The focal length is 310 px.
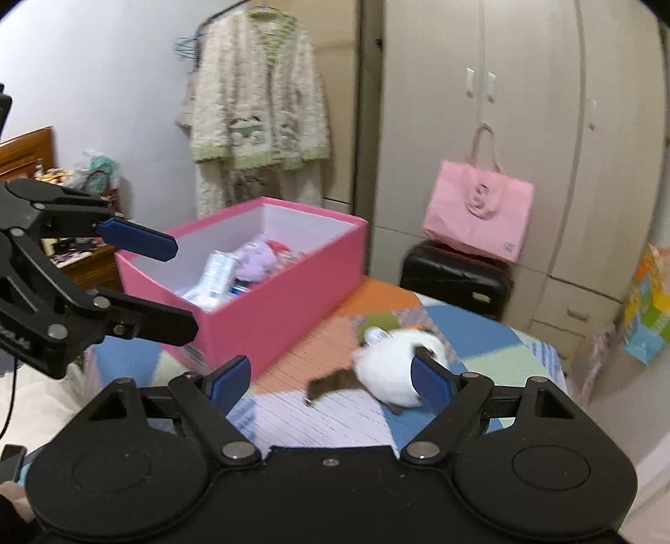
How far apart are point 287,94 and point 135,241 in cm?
110.4

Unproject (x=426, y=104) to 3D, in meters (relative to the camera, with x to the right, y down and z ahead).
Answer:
(0.325, -0.628, 0.875)

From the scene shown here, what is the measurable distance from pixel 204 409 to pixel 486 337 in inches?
15.97

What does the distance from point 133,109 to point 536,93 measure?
1.634 metres

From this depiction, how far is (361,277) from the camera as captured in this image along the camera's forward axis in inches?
18.92

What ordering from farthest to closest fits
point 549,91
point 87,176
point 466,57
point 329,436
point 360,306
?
point 87,176 > point 466,57 > point 549,91 > point 360,306 > point 329,436

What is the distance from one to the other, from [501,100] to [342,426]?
1.014 meters

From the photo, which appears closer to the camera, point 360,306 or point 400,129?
point 360,306

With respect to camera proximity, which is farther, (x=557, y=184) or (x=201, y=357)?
(x=557, y=184)

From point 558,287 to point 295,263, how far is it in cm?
102.2

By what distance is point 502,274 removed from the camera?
2.766 ft

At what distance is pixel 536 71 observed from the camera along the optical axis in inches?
24.46

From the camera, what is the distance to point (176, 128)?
128.5 cm

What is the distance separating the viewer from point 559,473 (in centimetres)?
3.8

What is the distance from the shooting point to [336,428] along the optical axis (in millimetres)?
271

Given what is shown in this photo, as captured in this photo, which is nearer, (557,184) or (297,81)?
(557,184)

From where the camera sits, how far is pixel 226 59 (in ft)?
2.553

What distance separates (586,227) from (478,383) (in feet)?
3.478

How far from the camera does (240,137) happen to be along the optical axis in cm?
94.3

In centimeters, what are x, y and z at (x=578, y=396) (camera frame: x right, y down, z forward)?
(91.1, 38.4, 82.8)

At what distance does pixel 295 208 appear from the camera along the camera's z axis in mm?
493

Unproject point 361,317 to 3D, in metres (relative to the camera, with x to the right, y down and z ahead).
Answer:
(0.043, 0.034, 0.424)

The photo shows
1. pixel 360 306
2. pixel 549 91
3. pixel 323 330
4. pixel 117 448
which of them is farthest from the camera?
pixel 549 91
